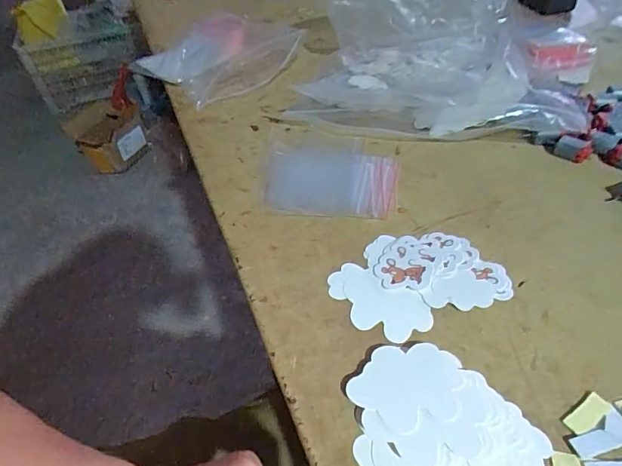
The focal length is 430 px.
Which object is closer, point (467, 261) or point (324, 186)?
point (467, 261)

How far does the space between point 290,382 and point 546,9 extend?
689mm

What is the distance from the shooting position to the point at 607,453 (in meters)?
0.22

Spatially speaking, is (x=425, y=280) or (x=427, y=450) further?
(x=425, y=280)

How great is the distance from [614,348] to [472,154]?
0.717 ft

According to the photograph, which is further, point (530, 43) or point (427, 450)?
point (530, 43)

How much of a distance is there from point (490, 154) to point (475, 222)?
10.4 centimetres

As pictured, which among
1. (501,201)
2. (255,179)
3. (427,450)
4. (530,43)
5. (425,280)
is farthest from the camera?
(530,43)

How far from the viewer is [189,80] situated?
550mm

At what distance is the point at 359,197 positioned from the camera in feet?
1.24

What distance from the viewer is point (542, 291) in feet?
0.99

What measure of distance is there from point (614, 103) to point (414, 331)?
352mm

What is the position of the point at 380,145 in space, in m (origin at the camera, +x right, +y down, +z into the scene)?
(0.072, -0.090, 0.443)

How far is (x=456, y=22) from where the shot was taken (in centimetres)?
55.8

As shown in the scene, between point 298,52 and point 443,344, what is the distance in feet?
1.52

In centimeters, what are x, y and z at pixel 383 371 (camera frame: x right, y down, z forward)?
(4.4, 8.3, 25.8)

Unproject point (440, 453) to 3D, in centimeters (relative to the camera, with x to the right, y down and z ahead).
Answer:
(6.7, 11.4, 22.2)

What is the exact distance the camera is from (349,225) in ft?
1.19

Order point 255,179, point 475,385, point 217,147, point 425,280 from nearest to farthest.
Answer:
point 475,385
point 425,280
point 255,179
point 217,147

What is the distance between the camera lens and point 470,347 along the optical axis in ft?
0.91

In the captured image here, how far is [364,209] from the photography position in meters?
0.37

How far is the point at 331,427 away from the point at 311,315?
78mm

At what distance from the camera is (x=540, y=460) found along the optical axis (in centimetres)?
22.3
